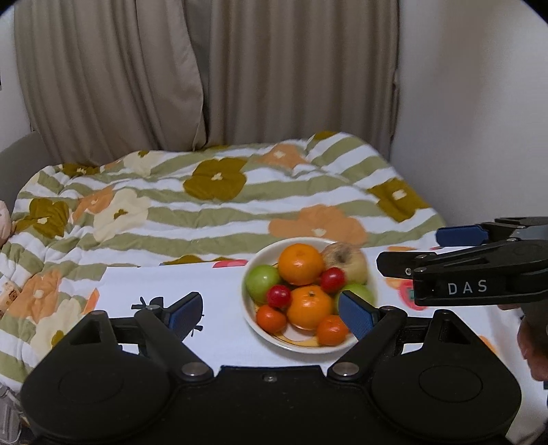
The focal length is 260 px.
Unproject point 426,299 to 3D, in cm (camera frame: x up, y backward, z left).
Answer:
(-3.3, -11.8, -8.5)

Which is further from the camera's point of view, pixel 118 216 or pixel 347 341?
pixel 118 216

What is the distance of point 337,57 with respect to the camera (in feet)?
3.37

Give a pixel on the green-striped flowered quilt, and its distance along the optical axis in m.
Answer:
[219,205], 0.866 m

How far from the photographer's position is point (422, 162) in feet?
3.45

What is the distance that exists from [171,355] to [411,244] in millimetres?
732

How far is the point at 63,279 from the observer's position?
2.041 feet

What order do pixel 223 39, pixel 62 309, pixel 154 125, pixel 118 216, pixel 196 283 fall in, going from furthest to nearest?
pixel 154 125, pixel 223 39, pixel 118 216, pixel 62 309, pixel 196 283

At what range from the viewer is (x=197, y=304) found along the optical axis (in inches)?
5.39

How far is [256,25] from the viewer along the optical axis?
88.9cm

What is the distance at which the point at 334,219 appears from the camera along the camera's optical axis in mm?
766

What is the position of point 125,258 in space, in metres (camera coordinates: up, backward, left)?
(-0.064, -0.693, 0.444)

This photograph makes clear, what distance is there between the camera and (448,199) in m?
0.91

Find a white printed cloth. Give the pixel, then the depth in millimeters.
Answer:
(219, 284), 390 millimeters

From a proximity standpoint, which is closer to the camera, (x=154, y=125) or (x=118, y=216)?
(x=118, y=216)

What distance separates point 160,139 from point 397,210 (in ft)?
3.75

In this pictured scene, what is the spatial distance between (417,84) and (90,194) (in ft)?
5.35

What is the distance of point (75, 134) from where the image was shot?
1.08 meters

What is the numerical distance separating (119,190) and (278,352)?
3.124ft
